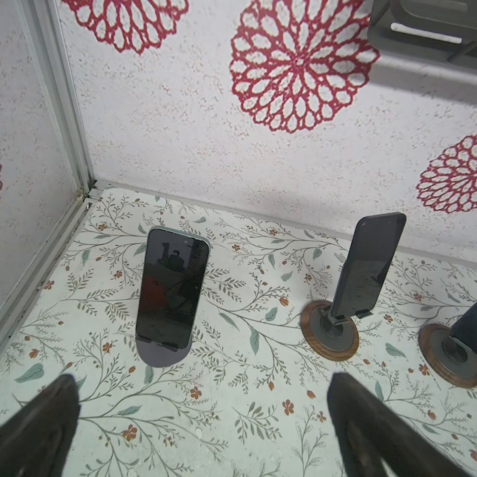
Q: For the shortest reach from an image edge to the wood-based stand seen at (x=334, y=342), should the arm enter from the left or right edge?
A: right
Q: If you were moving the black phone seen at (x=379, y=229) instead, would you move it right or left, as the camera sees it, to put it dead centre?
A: left
